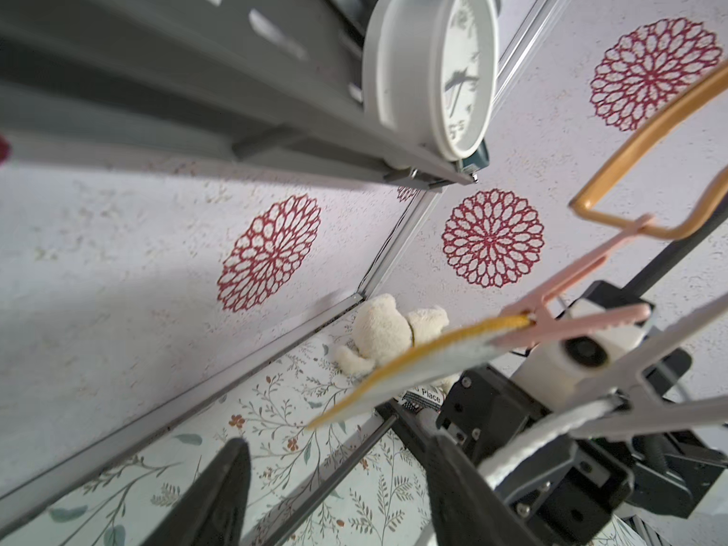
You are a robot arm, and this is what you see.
So how far is the point at (441,492) from the point at (666,200)?
1: 50.0 centimetres 2: 78.1 centimetres 3: 32.0 centimetres 4: 122.1 centimetres

2

What's the depth of the point at (503,259) in this frame?
1: 110.2 centimetres 2: 35.4 centimetres 3: 51.7 centimetres 4: 75.4 centimetres

4

i need the depth for the point at (666,200)
1: 110.3 centimetres 2: 62.0 centimetres 3: 34.9 centimetres 4: 196.3 centimetres

2

Can you measure the point at (20,414) to the point at (460,275)?
1: 357.6 centimetres 2: 165.2 centimetres 3: 76.3 centimetres 4: 35.3 centimetres

3

Could you estimate how far the point at (20,414) is from the camera?
1: 10.4 centimetres 2: 21.6 centimetres

2

how much farther is the point at (460,275) compared to the point at (340,214)
1: 350.5 centimetres 2: 77.5 centimetres 3: 164.8 centimetres 4: 36.4 centimetres

4

